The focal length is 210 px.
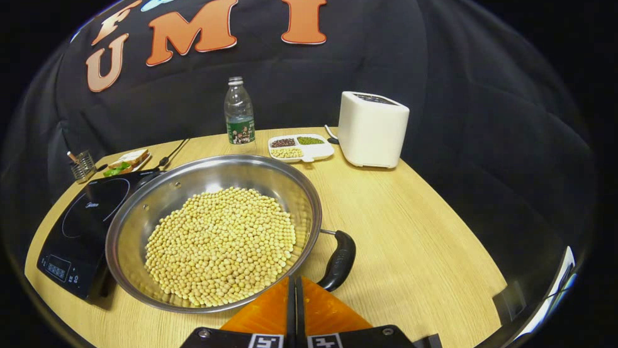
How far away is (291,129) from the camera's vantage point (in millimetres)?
645

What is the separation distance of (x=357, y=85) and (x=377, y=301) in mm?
756

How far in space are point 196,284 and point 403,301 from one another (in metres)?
0.23

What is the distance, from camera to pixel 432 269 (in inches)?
7.75

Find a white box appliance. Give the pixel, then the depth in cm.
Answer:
[372, 129], 37.5 cm

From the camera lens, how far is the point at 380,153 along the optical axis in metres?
0.40

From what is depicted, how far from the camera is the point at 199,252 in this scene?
0.664 feet

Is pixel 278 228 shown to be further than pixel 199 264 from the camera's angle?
Yes

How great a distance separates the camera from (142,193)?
0.729 feet

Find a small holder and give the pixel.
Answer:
(83,165)

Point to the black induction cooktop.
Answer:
(78, 227)

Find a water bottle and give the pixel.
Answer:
[239, 112]

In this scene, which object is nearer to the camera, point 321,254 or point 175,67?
point 321,254

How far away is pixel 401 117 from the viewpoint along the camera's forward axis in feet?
1.17

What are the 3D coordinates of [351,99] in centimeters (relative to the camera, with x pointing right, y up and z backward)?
(8.9, 17.5, -38.7)

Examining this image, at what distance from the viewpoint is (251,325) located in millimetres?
67

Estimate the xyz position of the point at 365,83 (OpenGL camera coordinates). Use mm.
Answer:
(222, 398, -686)

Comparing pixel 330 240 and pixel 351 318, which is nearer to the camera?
pixel 351 318

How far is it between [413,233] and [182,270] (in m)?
0.32

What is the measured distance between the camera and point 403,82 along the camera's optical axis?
680mm

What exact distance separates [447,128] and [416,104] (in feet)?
0.59

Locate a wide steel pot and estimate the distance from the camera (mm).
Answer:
(141,227), 205 mm
